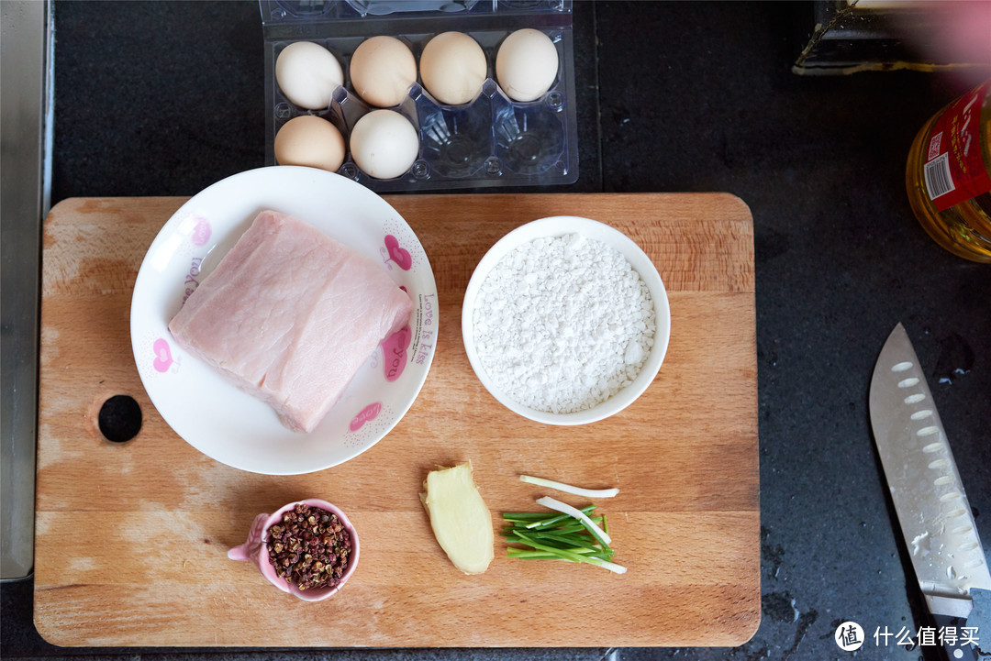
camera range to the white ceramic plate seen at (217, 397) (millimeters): 589
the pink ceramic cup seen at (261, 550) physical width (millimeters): 63
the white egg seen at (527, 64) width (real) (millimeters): 45
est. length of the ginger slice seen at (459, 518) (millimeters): 80
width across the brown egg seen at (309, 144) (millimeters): 49
